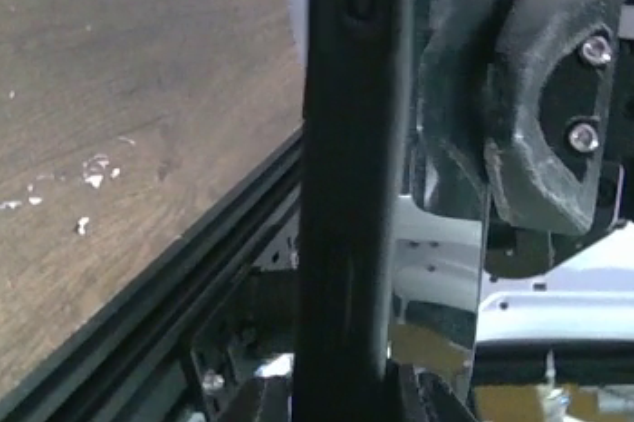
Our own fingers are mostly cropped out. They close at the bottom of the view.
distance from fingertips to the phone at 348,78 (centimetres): 4.8
